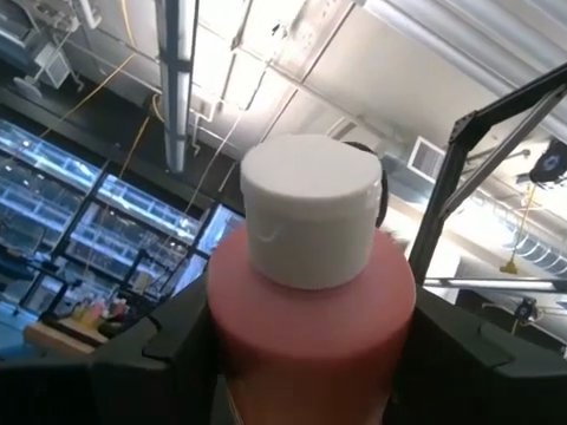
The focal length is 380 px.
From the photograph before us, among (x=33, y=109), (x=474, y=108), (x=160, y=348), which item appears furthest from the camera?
(x=33, y=109)

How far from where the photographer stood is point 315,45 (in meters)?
2.695

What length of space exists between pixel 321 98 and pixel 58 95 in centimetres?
324.9

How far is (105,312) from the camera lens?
206.1cm

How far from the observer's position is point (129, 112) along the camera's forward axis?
4.638 m

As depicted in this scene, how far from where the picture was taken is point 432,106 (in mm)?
2733

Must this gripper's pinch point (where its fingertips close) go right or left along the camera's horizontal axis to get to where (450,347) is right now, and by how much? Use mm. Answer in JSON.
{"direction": "right", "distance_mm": 24}

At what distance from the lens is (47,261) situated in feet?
12.960

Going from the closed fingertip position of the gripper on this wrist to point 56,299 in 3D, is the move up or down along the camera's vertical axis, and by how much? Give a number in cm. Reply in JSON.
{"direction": "down", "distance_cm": 88.8}

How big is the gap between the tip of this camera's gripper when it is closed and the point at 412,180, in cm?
312.2

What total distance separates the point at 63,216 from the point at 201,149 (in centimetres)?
177.6

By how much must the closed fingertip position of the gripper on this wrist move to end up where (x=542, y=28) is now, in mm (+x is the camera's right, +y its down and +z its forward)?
(972, -715, 1349)

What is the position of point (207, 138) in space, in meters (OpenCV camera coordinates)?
(-0.952, -0.918, 4.764)

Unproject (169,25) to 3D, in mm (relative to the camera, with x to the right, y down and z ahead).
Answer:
(-517, -847, 1721)

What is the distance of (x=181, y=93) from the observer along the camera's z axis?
2300 millimetres

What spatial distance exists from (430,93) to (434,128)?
0.374 metres

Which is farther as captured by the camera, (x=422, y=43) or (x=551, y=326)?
(x=551, y=326)

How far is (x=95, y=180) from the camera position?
441.2 cm

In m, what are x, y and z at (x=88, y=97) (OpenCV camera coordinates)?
(-2.349, -1.382, 4.537)

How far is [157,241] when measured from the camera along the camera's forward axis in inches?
176.24

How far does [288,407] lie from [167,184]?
4.791 m

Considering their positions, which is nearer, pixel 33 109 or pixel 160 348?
pixel 160 348

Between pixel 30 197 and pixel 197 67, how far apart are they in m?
2.477

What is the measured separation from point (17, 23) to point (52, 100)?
919mm

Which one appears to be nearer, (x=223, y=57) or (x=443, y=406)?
(x=443, y=406)

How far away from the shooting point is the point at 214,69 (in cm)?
336.4

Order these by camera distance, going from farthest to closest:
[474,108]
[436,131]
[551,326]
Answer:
1. [551,326]
2. [436,131]
3. [474,108]
